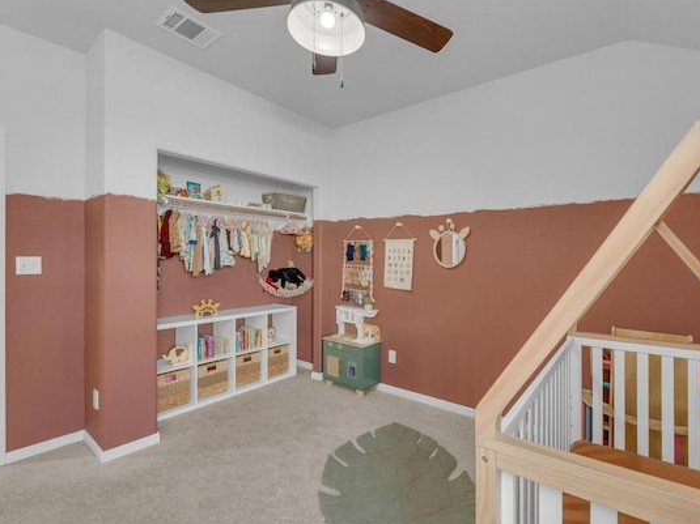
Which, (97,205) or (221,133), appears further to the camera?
(221,133)

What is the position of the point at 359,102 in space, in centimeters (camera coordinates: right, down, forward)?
(10, -143, 311)

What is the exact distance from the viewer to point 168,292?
3209 mm

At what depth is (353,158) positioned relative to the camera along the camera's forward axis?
11.8 feet

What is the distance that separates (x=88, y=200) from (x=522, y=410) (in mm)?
2918

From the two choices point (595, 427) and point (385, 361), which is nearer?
point (595, 427)

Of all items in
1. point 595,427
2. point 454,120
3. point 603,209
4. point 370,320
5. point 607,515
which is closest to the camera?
point 607,515

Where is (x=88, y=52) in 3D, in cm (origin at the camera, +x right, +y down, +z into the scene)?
(-179, -144, 255)

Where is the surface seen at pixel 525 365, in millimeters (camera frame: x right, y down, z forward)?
(465, 272, 872)

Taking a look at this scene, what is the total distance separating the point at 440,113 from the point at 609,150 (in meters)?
1.34

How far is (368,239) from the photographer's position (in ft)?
11.3

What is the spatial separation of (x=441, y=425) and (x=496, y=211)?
173cm

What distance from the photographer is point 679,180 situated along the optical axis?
697 mm

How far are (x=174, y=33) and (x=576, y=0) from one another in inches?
93.7

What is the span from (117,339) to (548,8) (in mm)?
3261

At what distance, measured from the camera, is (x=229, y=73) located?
9.08ft

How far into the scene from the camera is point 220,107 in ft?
9.39

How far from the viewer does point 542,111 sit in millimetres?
2414

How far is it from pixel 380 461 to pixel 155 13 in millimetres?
3031

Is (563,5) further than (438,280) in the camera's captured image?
No

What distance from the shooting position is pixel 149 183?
250 cm

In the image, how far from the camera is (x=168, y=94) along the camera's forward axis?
2579 mm

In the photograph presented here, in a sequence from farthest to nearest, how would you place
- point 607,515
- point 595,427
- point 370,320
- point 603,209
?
point 370,320, point 603,209, point 595,427, point 607,515
